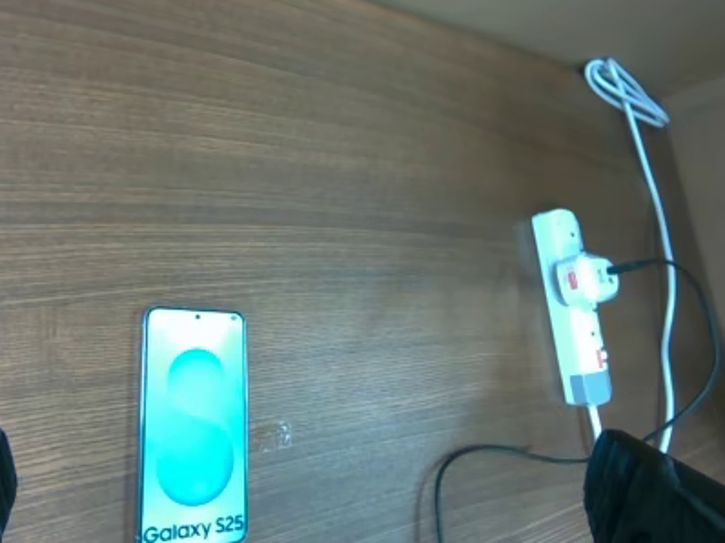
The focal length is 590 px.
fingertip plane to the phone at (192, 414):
21.4cm.
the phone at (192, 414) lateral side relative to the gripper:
Left.
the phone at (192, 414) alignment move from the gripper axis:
Left: 7.3cm, down: 18.2cm.
